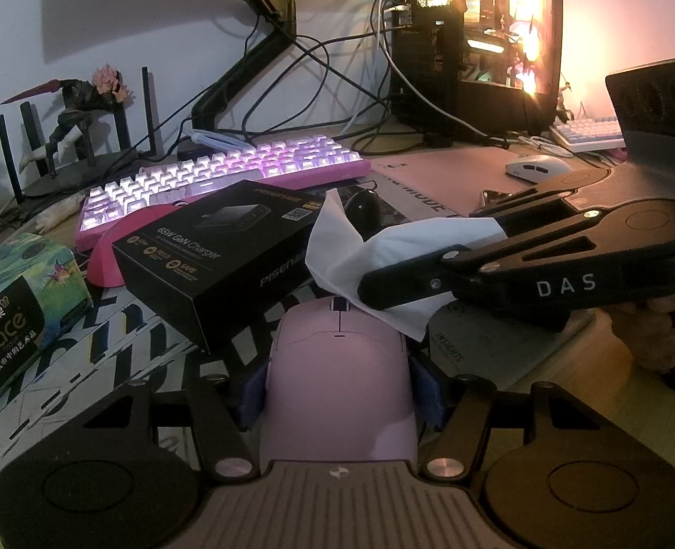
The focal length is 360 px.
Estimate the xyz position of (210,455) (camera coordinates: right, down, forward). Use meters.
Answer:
(-0.026, 0.036, 0.062)

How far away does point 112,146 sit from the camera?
509 millimetres

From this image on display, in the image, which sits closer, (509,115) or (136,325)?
(136,325)

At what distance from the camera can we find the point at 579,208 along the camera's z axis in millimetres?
122

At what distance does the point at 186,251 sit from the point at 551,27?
0.879 meters

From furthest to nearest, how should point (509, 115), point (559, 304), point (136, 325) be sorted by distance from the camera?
point (509, 115), point (136, 325), point (559, 304)

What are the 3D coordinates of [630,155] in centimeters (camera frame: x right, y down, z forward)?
(15.8, -6.5, 13.7)

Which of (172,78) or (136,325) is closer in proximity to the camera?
(136,325)

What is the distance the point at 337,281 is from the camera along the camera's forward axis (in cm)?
16.3

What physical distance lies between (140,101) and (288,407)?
1.981ft

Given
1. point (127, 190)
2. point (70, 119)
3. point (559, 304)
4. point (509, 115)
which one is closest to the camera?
point (559, 304)

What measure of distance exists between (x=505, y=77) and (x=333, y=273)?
2.382 feet

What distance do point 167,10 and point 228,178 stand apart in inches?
16.09

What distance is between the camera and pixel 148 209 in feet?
0.849

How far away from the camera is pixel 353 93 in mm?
657

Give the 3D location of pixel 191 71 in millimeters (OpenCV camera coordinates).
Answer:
(-252, -353, 510)

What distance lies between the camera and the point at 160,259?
0.185 meters

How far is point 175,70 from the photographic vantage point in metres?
0.495

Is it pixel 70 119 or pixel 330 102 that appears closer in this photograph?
pixel 70 119

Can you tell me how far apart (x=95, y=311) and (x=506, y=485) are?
246 mm

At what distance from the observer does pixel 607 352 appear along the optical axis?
0.172m

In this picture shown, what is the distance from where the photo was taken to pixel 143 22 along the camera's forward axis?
418mm

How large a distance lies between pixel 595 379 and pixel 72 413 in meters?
0.281
